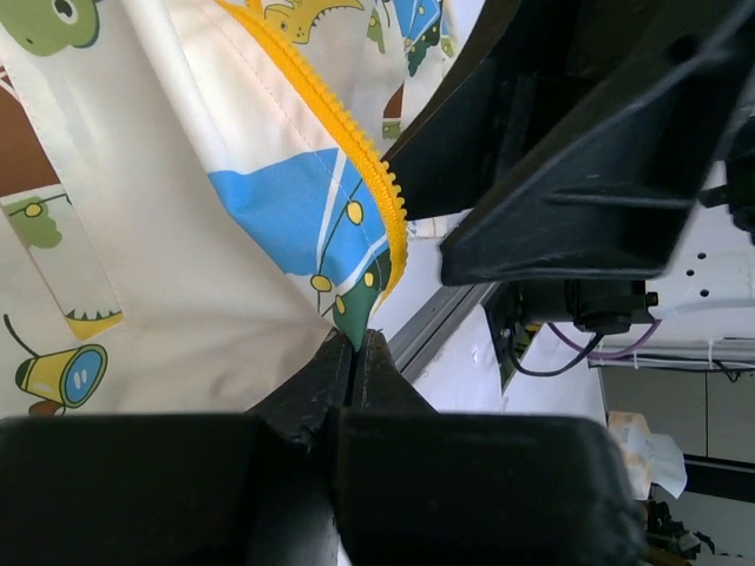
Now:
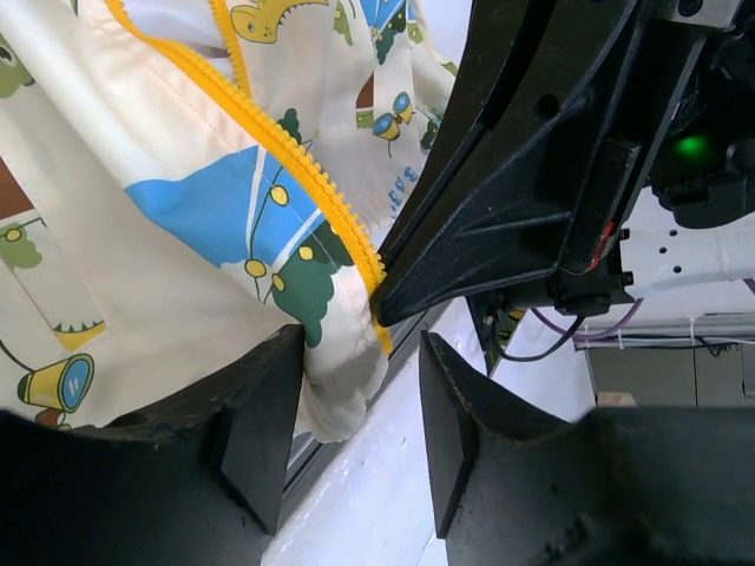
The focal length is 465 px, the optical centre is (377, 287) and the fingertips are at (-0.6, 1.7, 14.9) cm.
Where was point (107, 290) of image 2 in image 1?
[130, 280]
